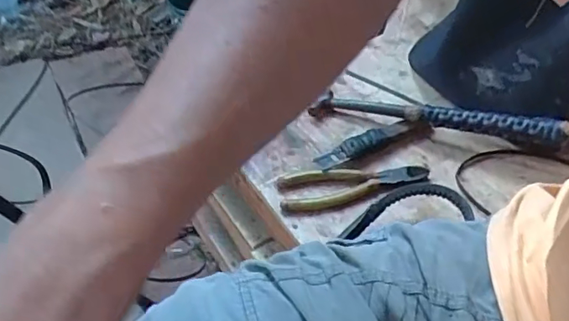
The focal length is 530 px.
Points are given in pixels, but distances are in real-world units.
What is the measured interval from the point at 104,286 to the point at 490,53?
22.45 inches

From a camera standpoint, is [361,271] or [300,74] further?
[361,271]

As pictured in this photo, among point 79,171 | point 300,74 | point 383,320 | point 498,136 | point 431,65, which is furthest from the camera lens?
point 79,171

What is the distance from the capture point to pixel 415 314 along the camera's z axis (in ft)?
1.16

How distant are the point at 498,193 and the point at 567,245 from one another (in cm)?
32.1

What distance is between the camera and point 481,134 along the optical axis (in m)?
0.61

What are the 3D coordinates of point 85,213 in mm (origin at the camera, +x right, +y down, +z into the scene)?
(-60, 16, 159)

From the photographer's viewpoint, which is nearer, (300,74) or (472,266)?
(300,74)

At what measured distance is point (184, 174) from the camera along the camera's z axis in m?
0.17

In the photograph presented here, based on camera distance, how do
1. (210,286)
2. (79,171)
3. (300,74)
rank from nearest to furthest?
(300,74)
(210,286)
(79,171)

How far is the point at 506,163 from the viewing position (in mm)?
607

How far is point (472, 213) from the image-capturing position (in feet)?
1.73

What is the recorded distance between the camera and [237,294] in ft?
1.24

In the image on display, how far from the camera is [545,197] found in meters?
0.40

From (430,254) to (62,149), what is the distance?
97.9 cm

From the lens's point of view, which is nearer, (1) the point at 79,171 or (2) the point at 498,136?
(2) the point at 498,136

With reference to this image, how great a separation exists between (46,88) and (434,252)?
1.19 m

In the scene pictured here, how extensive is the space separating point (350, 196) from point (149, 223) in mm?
436

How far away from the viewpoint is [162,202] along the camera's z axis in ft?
0.55

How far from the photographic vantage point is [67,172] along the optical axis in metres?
1.13

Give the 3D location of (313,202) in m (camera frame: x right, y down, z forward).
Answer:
(0.032, 0.046, 0.577)

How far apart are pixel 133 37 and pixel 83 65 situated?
1.469 feet

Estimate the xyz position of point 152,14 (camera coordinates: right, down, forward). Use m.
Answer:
(-0.458, -0.505, 1.821)
